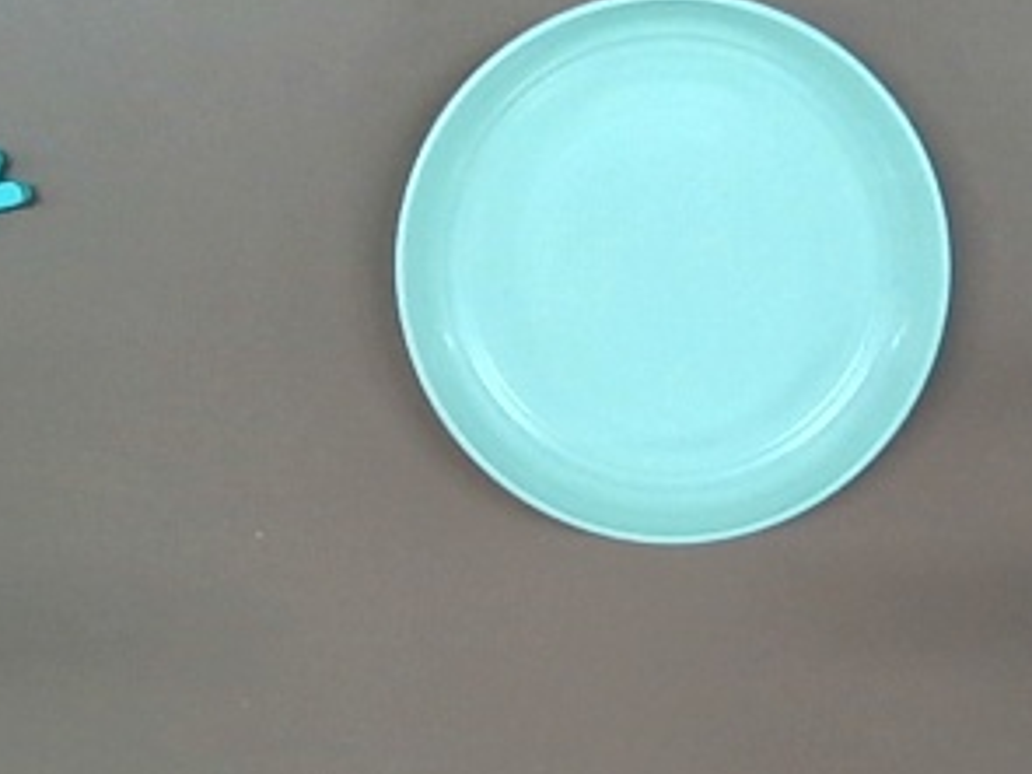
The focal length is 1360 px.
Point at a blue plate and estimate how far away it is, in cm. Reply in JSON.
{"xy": [676, 260], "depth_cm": 50.1}
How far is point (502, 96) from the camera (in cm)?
47.4
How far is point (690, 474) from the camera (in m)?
0.52
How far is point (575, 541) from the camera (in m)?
0.54
